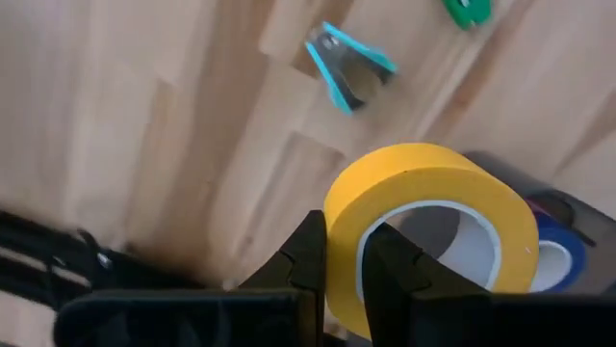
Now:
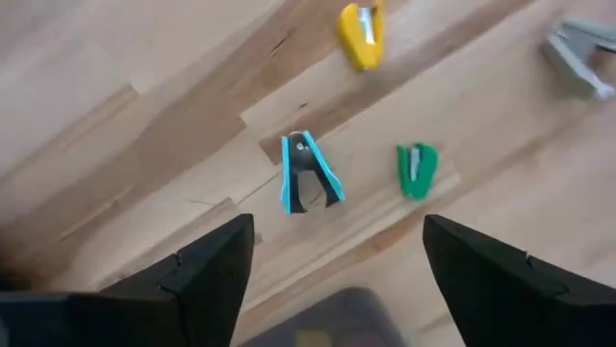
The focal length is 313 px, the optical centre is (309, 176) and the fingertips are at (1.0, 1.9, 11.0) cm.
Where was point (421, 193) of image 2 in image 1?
[483, 14]
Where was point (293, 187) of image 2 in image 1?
[342, 87]
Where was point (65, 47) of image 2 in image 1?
[102, 78]
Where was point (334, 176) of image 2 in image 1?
[376, 53]
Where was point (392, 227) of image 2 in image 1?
[470, 74]
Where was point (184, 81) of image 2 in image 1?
[197, 48]
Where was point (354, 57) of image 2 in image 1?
out of view
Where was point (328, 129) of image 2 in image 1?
[347, 9]
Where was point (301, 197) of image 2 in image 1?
[354, 92]
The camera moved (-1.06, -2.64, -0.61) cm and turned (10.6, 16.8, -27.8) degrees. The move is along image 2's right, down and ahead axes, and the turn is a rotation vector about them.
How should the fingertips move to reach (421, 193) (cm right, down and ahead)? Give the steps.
In image 1: (483, 14)
Lens distortion: small
With the camera's turn undone = (483, 14) rotated by (-10.6, -16.8, 27.8) degrees = (406, 156)
Shift in y = 156 - 193 = -37 px
Pixels from centre = 156 - 176 = -20 px
Depth = (focal length * move down - pixels from centre * move ahead) / shift = (313 * (-2.64) - (-20) * (-0.61)) / (-37) = (-826.32 - 12.2) / (-37) = -838.52 / (-37) = 22.7 cm
Right of the camera = (x - centre x) * depth / focal length = (421 - 309) * 22.7 / 313 = 8.1 cm
Down from the camera = (y - centre y) * depth / focal length = (193 - 176) * 22.7 / 313 = 1.2 cm
From the fingertips = (right, down, depth) - fingertips = (8.1, 1.2, 22.7) - (1.0, 1.9, 11.0) = (7.1, -0.7, 11.7) cm
Between the fingers? no
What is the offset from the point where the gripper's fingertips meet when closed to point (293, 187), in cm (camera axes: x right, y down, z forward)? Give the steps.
In image 1: (342, 87)
Lens distortion: small
With the camera's turn undone = (342, 87) rotated by (-10.6, -16.8, 27.8) degrees = (276, 148)
Shift in y = 148 - 187 = -39 px
Pixels from centre = 148 - 176 = -28 px
Depth = (focal length * move down - pixels from centre * move ahead) / shift = (313 * (-2.64) - (-28) * (-0.61)) / (-39) = (-826.32 - 17.08) / (-39) = -843.4 / (-39) = 21.6 cm
Right of the camera = (x - centre x) * depth / focal length = (293 - 309) * 21.6 / 313 = -1.1 cm
Down from the camera = (y - centre y) * depth / focal length = (187 - 176) * 21.6 / 313 = 0.8 cm
From the fingertips = (right, down, depth) - fingertips = (-1.1, 0.8, 21.6) - (1.0, 1.9, 11.0) = (-2.1, -1.1, 10.6) cm
Between the fingers? no
